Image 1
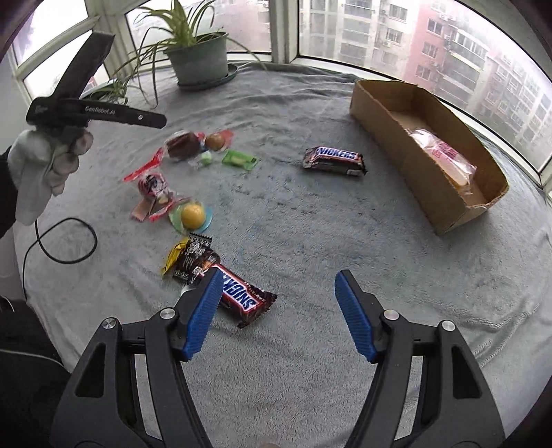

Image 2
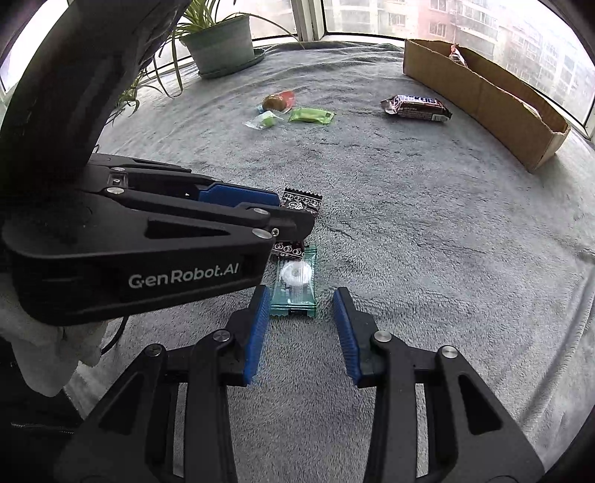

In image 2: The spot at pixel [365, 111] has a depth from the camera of 21.5 centimetres.
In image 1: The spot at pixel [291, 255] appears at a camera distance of 19.7 centimetres.
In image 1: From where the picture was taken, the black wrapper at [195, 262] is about 18.7 centimetres away.
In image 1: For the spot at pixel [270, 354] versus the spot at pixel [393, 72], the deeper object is the spot at pixel [393, 72].
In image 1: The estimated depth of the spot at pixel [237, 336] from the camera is 15.9 centimetres.
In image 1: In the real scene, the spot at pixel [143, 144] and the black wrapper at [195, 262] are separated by 25.6 centimetres, point to point.
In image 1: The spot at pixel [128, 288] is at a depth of 17.9 centimetres.
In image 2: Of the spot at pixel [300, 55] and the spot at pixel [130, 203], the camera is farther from the spot at pixel [300, 55].
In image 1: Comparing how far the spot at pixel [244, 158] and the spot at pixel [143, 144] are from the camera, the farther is the spot at pixel [143, 144].
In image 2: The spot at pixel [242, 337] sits 7.8 centimetres from the camera.
